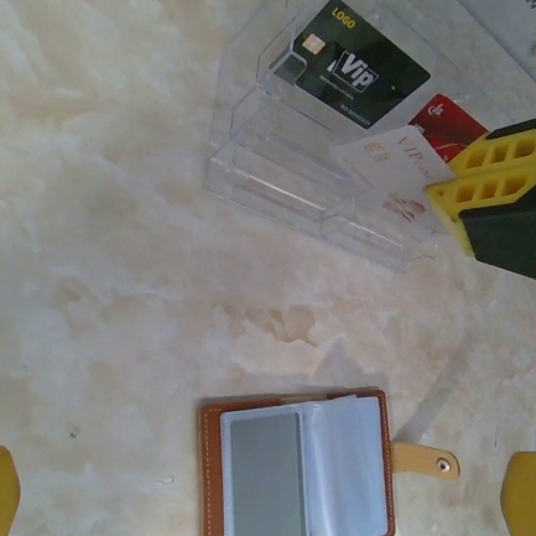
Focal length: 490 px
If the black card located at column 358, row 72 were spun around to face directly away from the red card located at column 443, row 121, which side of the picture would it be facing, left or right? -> left
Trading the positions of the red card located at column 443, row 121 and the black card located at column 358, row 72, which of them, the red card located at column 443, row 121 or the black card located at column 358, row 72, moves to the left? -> the red card
